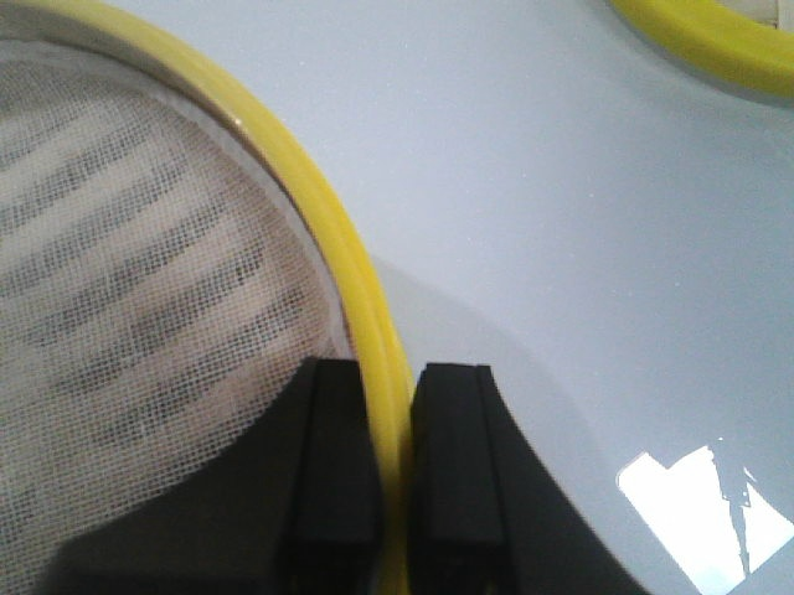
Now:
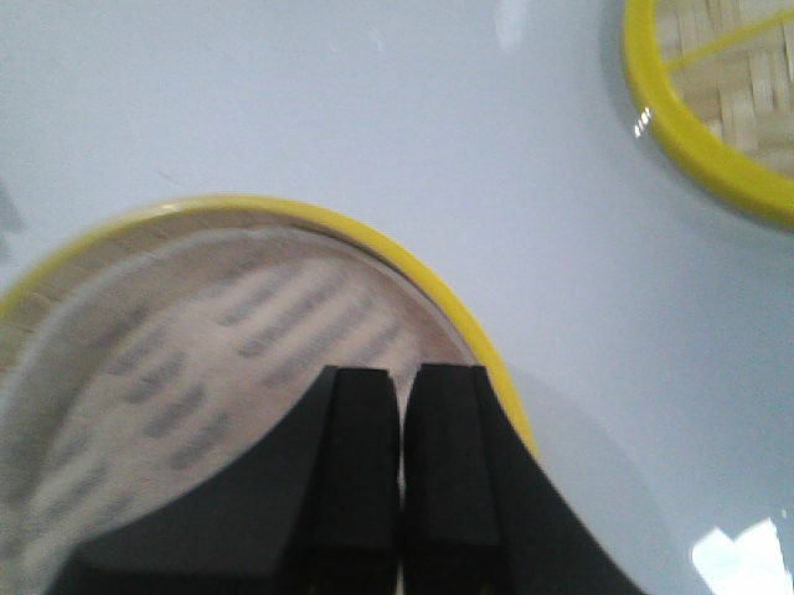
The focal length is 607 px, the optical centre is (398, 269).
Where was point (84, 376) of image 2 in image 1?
out of view
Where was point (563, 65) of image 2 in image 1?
out of view
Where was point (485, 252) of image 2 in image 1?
[374, 125]
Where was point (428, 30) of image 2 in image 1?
out of view
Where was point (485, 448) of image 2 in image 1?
on the gripper
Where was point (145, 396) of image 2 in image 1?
out of view
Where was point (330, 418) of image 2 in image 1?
on the gripper
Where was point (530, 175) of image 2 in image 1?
[433, 24]
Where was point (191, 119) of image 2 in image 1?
out of view
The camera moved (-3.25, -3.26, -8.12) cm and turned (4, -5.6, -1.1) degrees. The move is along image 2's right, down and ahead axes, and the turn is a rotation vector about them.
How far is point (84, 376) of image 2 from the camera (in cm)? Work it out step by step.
Same point in image 1: out of view, so can't triangulate
Estimated depth ~ 24.1 cm
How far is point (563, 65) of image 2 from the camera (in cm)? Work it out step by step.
Same point in image 1: out of view, so can't triangulate
Estimated depth ~ 36.7 cm
